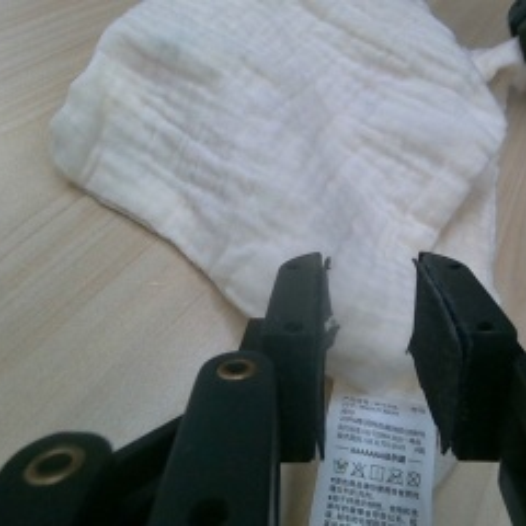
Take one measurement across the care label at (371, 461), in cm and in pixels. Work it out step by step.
Real size ≈ 3.1 cm
Endpoints: (325, 458), (432, 466)
Size in pixels = √((432 − 325)² + (466 − 458)²) = 107 px
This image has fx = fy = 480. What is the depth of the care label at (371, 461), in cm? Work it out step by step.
Distance from the camera = focal length × real size ÷ size in pixels = 480 × 3.1 ÷ 107 = 13.9 cm
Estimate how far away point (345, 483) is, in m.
0.129
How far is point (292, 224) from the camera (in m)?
0.153
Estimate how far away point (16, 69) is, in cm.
19.7
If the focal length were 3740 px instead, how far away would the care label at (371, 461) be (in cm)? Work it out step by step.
Distance from the camera = focal length × real size ÷ size in pixels = 3740 × 3.1 ÷ 107 = 108.4 cm
